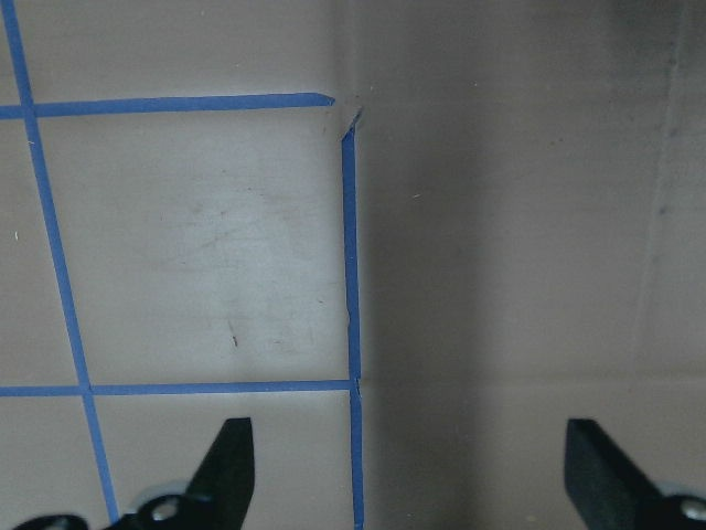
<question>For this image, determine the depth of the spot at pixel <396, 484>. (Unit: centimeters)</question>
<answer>About 48.5 cm.</answer>
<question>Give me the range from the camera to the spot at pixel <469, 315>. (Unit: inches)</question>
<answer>About 17.0 in.</answer>
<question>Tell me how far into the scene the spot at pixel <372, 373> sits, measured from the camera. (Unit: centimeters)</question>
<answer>About 44.9 cm.</answer>
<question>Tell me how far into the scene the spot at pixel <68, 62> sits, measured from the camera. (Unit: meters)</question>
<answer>About 0.372 m.</answer>
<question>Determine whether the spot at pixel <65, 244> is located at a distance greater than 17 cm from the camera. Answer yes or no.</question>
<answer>Yes.</answer>
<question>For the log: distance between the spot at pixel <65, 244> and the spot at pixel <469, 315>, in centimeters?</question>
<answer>About 33.4 cm.</answer>
